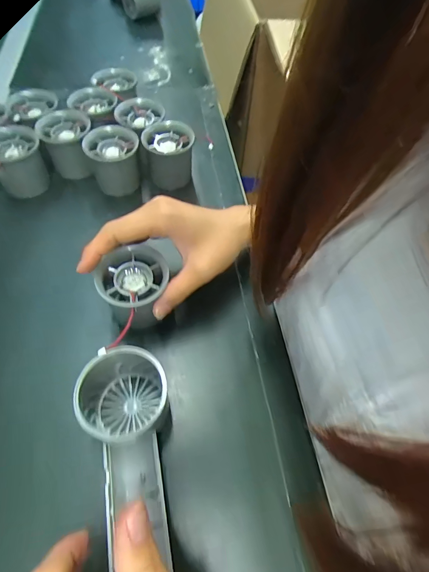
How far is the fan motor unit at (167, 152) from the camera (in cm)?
37.1
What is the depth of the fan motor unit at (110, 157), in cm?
36.0
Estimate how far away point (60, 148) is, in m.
0.343
